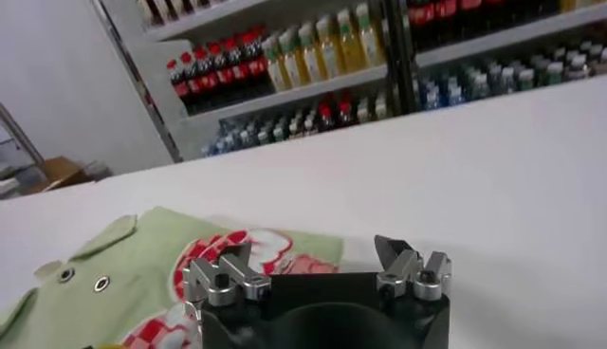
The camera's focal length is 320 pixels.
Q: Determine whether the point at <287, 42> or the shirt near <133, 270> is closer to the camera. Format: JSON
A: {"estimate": "shirt near <133, 270>"}
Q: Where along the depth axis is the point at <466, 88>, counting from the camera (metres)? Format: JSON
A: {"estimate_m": 1.141}
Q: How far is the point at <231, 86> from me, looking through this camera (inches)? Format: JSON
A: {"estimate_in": 50.1}
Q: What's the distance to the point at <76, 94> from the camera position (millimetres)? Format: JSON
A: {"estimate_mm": 2139}
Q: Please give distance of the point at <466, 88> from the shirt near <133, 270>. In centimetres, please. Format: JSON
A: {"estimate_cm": 118.9}
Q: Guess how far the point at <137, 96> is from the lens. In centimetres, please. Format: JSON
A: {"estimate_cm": 206.9}
